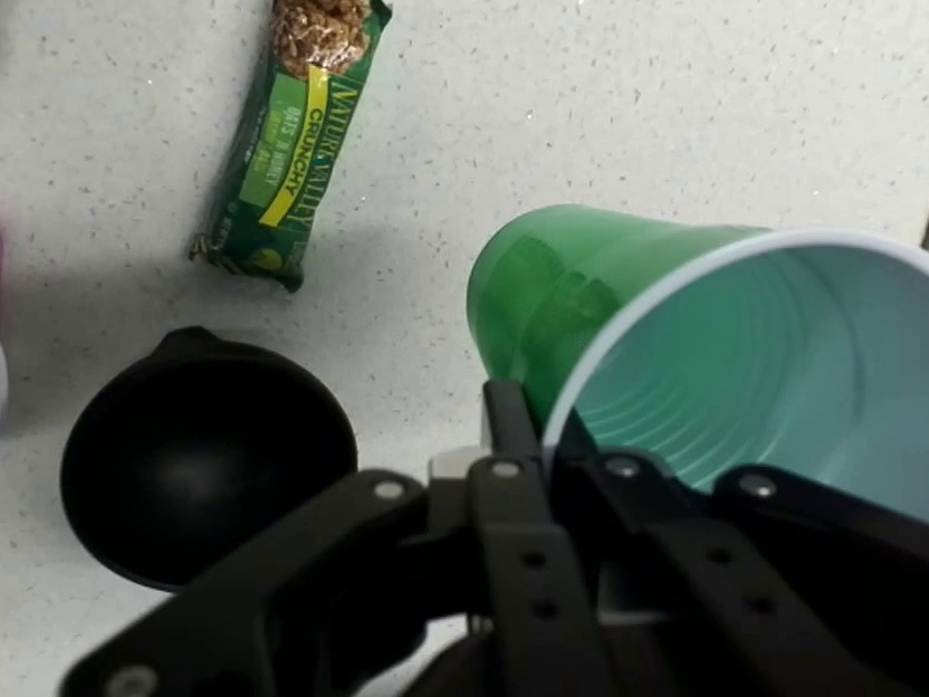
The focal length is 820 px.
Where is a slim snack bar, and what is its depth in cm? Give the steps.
Position in the image: (293, 132)
Endpoints: (244, 105), (344, 138)
Size in the image = √((344 − 244)² + (138 − 105)²) = 105 px
Real size ≈ 4.2 cm
Depth = focal length × real size ÷ size in the image = 820 × 4.2 ÷ 105 = 32.8 cm
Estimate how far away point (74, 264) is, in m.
0.354
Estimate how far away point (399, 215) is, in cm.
37.8
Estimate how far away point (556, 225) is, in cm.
22.7
